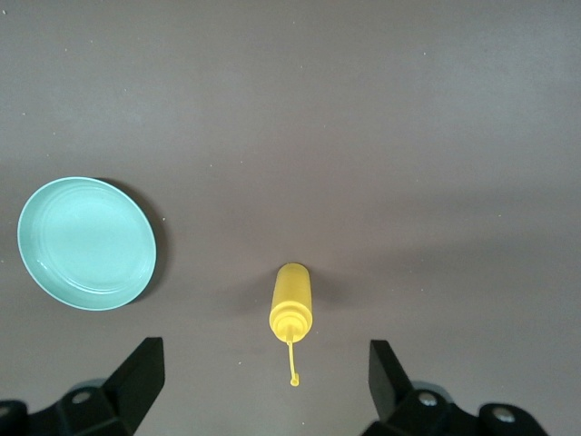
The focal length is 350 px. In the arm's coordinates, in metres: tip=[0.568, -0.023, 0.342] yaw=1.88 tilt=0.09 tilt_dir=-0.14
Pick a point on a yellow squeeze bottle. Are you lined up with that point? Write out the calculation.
Yellow squeeze bottle: at (291, 312)
Where the gripper would land: (292, 214)
Error right in the image ≈ 0.004 m
Error up in the image ≈ -0.082 m
Image right, in the arm's axes = (cos(yaw), sin(yaw)) = (cos(1.88), sin(1.88)) = (-0.304, 0.953)
Image up, in the arm's axes = (-sin(yaw), cos(yaw)) = (-0.953, -0.304)
Move = error right · image right + error up · image up = 0.004 · (-0.304, 0.953) + (-0.082) · (-0.953, -0.304) = (0.077, 0.029) m
New position = tip + move = (0.568, -0.023) + (0.077, 0.029) = (0.645, 0.006) m
Length of the move = √(0.077² + 0.029²) = 0.082 m
Lined up (within 0.02 m)? 0.082 ≥ 0.02, so no
